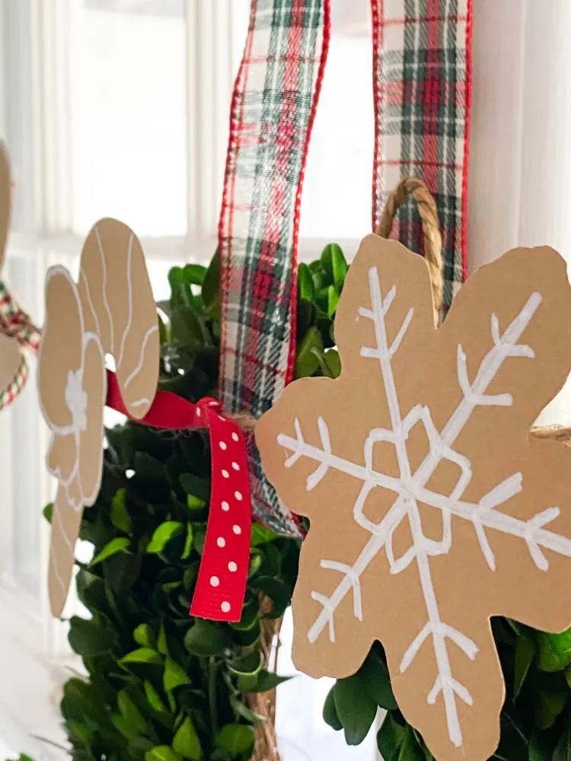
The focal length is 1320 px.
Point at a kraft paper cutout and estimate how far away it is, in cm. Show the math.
Pixel: (84, 374)
Opposite edges: (53, 612), (117, 222)
Size in pixels = sqrt((117 - 53)**2 + (612 - 222)**2) = 395 px
Real size ~ 12.6 cm
Depth = focal length * real size / size in pixels = 1320 * 12.6 / 395 = 42.1 cm
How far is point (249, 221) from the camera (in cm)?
41.0
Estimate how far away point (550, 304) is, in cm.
29.0
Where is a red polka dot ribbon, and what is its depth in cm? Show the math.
Pixel: (223, 498)
Opposite edges: (182, 398), (239, 619)
Size in pixels = sqrt((239 - 182)**2 + (619 - 398)**2) = 228 px
Real size ~ 6.4 cm
Depth = focal length * real size / size in pixels = 1320 * 6.4 / 228 = 37.1 cm
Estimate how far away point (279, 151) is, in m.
0.40
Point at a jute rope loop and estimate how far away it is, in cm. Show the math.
Pixel: (427, 229)
Opposite edges: (403, 177), (439, 320)
Size in pixels = sqrt((439 - 403)**2 + (320 - 177)**2) = 147 px
Real size ~ 3.9 cm
Depth = focal length * real size / size in pixels = 1320 * 3.9 / 147 = 35.0 cm
